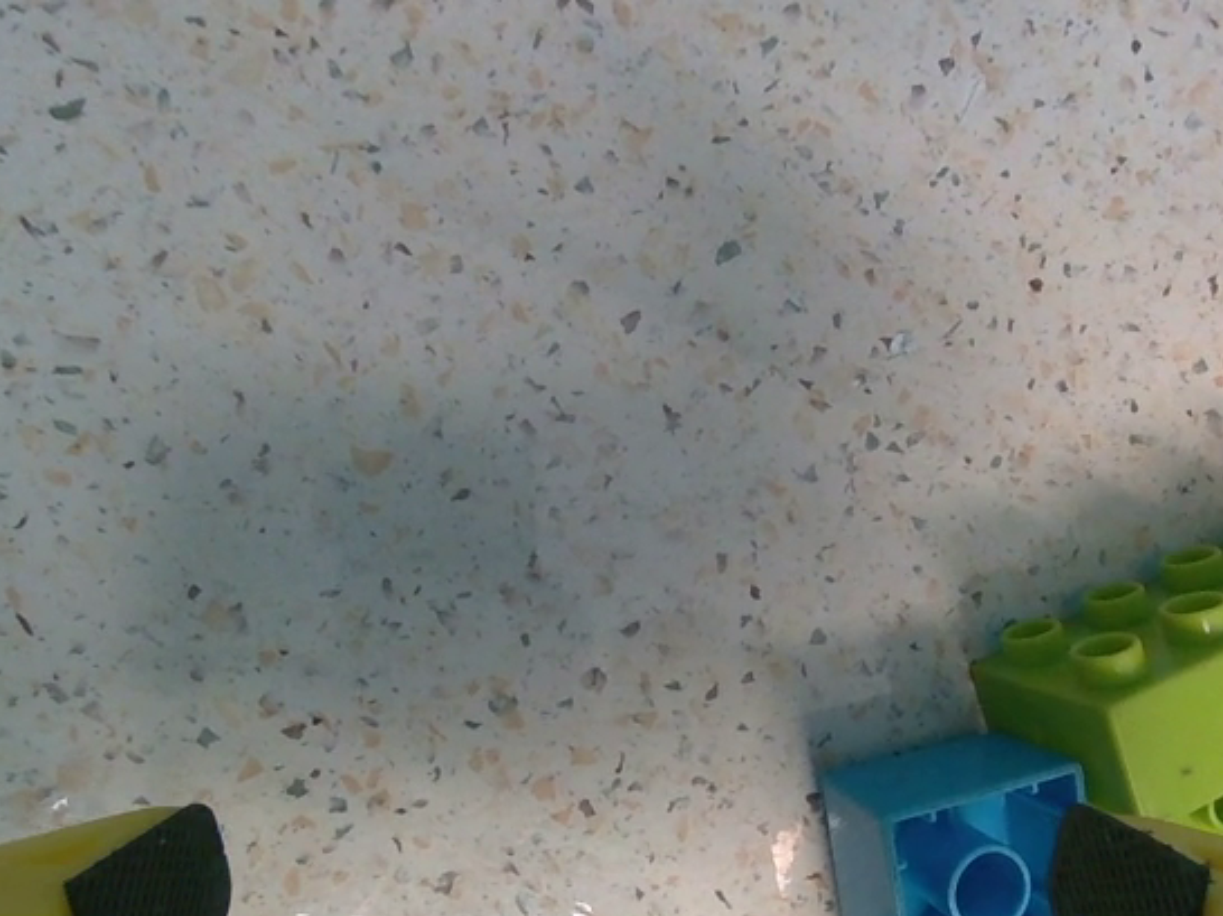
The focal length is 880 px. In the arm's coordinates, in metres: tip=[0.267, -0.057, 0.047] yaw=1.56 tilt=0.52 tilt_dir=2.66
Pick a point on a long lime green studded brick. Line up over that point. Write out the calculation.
Long lime green studded brick: pixel (1192, 684)
Where the gripper would land: (576, 761)
Gap right in the image ≈ 0.078 m
Gap up in the image ≈ 0.014 m
Image right, in the arm's axes = (cos(yaw), sin(yaw)) = (cos(1.56), sin(1.56)) = (0.011, 1.000)
Image up, in the arm's axes = (-sin(yaw), cos(yaw)) = (-1.000, 0.011)
Move = gap right × image right + gap up × image up = 0.078 × (0.011, 1.000) + 0.014 × (-1.000, 0.011) = (-0.013, 0.078) m
Goal = tip + move = (0.267, -0.057) + (-0.013, 0.078) = (0.254, 0.021) m
Distance to move = √((-0.013)² + 0.078²) = 0.079 m
Lined up before the move (within 0.02 m)? 0.079 ≥ 0.02, so no
